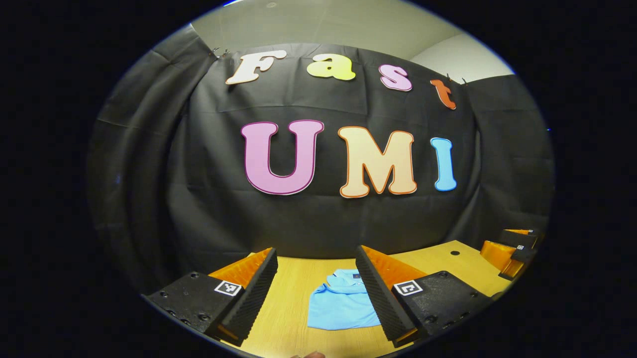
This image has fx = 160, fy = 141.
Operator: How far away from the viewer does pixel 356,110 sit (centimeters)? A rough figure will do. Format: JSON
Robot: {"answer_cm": 55}
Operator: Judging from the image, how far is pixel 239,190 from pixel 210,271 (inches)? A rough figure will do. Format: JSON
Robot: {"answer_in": 20}
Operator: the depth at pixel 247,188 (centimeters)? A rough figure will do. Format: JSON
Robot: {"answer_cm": 56}
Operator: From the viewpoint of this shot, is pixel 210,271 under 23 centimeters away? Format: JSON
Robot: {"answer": false}
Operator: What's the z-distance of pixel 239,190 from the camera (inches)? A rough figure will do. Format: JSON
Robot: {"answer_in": 22}
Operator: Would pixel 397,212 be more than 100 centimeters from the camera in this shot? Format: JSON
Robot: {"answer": false}
